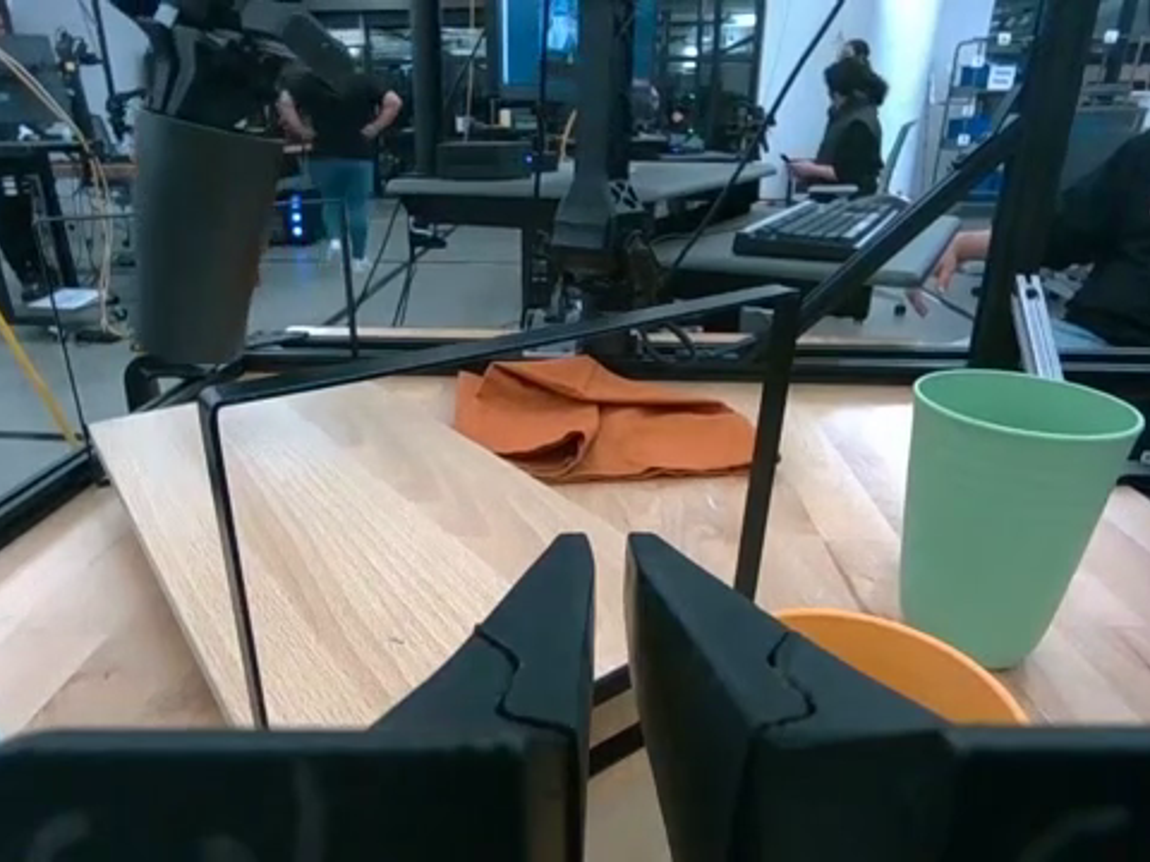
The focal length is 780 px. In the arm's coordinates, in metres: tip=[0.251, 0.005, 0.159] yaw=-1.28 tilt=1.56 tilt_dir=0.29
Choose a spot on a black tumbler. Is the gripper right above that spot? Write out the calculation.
Black tumbler: pixel (209, 216)
Going straight down, the gripper lands: below the image
Error right in the image ≈ -0.190 m
Error up in the image ≈ 0.343 m
Image right, in the arm's axes = (cos(yaw), sin(yaw)) = (cos(-1.28), sin(-1.28)) = (0.287, -0.958)
Image up, in the arm's axes = (-sin(yaw), cos(yaw)) = (0.958, 0.287)
Move = error right · image right + error up · image up = -0.190 · (0.287, -0.958) + 0.343 · (0.958, 0.287) = (0.274, 0.280) m
Goal = tip + move = (0.251, 0.005) + (0.274, 0.280) = (0.525, 0.285) m
Distance to move = √(0.274² + 0.280²) = 0.392 m
Lined up (within 0.02 m)? 0.392 ≥ 0.02, so no
